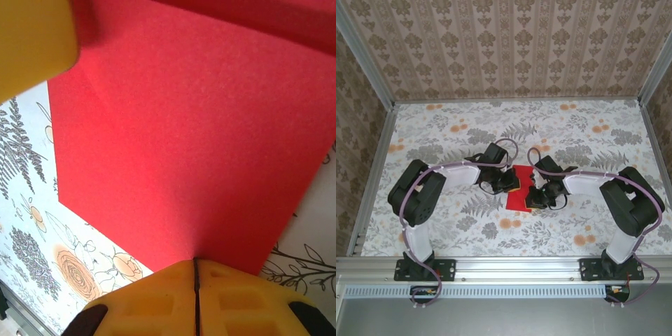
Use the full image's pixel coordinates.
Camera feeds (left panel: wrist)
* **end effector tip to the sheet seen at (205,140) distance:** 4.9 centimeters
